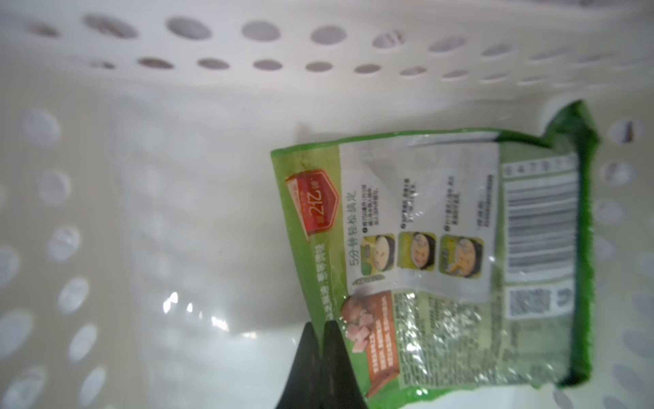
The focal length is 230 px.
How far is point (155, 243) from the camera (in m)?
0.089
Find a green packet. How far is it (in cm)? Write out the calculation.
Pixel: (423, 220)
Edges: (432, 130), (471, 388)
Size in pixels = √((471 − 432)² + (388 − 130)²) = 261 px
Real size ≈ 11.1 cm
Distance from the camera = focal length × real size ÷ size in pixels = 230 × 11.1 ÷ 261 = 9.8 cm
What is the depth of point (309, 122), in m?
0.086
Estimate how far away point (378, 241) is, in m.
0.097
